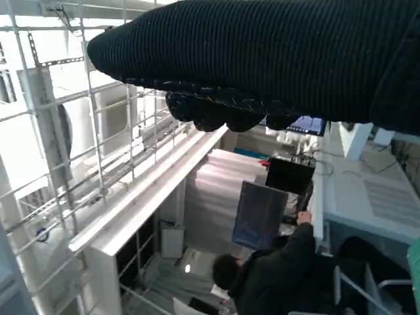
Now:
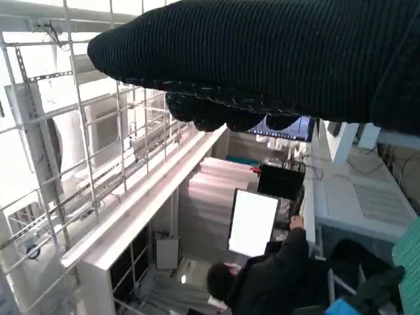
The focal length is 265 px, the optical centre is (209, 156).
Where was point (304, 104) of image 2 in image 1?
on the gripper
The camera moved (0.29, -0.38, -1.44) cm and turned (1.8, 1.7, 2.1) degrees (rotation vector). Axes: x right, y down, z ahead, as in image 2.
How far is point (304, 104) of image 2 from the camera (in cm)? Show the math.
Same point in image 1: it moves with the camera, so can't triangulate
Depth by eye ≈ 6.4 cm
